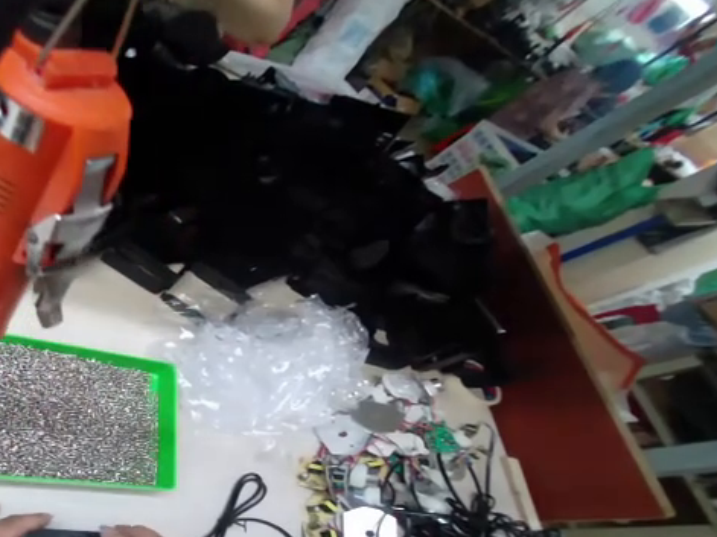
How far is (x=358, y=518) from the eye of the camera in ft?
1.520

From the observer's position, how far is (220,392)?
42.3 centimetres

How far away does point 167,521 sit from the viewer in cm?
32.6

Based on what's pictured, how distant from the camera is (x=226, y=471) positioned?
1.307ft

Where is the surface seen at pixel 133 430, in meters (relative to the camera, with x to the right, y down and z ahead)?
(-0.171, 0.170, 0.346)

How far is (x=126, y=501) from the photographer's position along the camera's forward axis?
1.034 feet

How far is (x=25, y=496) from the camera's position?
262 millimetres

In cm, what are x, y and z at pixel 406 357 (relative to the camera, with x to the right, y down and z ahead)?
(6.6, 16.4, 74.2)

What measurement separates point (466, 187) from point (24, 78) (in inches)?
42.14

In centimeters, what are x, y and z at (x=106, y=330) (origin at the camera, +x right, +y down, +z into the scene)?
(-23.8, 7.1, 43.7)

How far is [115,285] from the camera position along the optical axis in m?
0.478

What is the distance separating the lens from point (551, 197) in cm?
363.8

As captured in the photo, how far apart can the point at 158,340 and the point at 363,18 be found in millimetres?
3768

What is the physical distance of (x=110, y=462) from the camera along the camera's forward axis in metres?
0.311
